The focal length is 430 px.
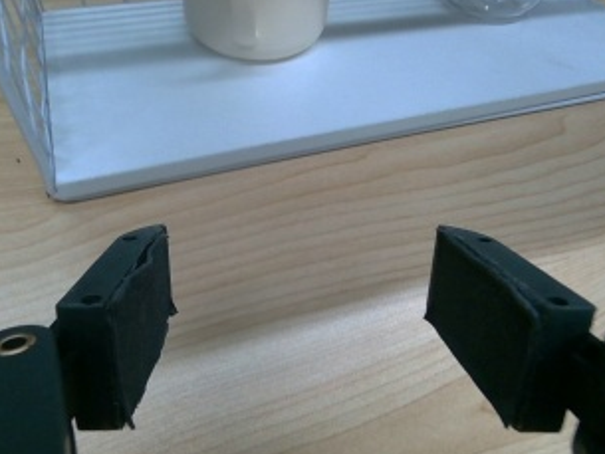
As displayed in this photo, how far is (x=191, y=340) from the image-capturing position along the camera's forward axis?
0.517ft

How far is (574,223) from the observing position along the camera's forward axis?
8.80 inches

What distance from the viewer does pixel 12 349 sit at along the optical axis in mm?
62

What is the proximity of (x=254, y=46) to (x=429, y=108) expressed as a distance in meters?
0.100

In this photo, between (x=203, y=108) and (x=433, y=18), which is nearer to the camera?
(x=203, y=108)

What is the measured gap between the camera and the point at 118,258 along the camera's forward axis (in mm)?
81

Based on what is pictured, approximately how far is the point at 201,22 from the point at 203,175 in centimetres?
9.1

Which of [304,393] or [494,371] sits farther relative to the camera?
[304,393]

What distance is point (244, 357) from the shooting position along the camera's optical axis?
157 mm

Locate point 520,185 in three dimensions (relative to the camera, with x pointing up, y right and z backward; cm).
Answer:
(2.2, 11.2, -23.6)

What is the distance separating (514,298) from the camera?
7.6 centimetres

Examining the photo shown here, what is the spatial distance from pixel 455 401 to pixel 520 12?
0.274m

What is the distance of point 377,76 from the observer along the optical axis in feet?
0.824

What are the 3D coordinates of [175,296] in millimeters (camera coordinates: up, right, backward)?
(-28, -51, -167)

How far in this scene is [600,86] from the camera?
0.281 m

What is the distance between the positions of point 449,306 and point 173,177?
0.143m

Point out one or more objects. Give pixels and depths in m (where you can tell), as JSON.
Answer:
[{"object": "clear glass", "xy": [494, 2]}, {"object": "cream cup", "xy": [254, 22], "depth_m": 0.223}]

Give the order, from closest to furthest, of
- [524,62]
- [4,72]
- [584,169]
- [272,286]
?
[4,72] → [272,286] → [584,169] → [524,62]
